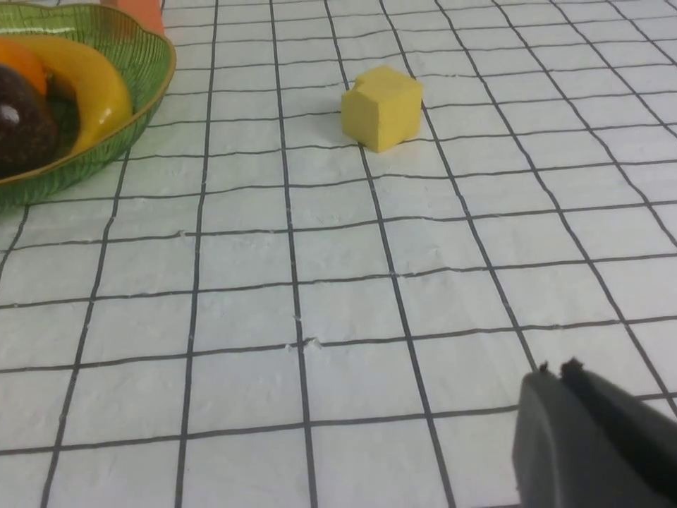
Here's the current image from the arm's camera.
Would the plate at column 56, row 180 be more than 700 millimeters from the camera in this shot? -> No.
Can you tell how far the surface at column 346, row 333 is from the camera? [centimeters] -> 29.2 centimeters.
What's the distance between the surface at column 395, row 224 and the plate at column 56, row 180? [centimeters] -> 18.5 centimeters.
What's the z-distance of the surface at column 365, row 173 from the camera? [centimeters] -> 38.5 centimeters.
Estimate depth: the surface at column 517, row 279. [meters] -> 0.318 meters.
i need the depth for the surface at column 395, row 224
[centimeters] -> 35.0 centimeters.
